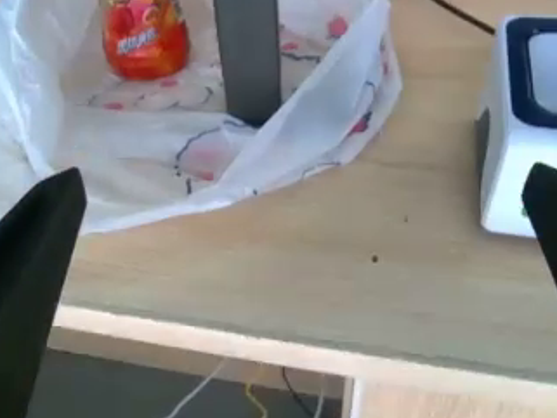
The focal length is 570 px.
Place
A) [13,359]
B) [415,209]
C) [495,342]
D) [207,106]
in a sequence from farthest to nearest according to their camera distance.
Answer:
[207,106] > [415,209] > [495,342] > [13,359]

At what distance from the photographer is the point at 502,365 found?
0.797ft

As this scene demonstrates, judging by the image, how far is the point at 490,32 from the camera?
44.3 cm

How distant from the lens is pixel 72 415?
121.9cm

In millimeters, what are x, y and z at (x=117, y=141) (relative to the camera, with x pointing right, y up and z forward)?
(-99, 42, 349)

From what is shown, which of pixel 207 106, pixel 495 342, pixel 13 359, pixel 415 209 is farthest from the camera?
pixel 207 106

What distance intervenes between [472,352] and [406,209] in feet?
0.292

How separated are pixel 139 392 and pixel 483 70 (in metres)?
1.074

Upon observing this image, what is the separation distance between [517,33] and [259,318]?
204 millimetres

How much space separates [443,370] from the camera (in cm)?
24.4

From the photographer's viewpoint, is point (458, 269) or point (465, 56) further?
point (465, 56)

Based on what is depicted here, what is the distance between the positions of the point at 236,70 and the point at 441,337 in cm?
19.0

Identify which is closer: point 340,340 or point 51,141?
point 340,340

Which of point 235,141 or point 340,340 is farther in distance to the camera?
point 235,141

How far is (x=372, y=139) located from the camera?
0.352 meters

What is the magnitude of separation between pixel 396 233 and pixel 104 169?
6.46 inches

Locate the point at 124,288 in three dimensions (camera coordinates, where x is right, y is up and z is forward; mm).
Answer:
(-75, -39, 277)

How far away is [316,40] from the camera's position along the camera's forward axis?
443 millimetres

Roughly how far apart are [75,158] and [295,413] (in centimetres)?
98.4

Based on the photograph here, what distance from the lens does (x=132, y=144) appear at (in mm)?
347

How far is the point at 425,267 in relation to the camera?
28.1 centimetres

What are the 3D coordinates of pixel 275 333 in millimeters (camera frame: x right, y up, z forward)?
(-1, -56, 256)

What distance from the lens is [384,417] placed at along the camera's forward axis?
29.6 centimetres
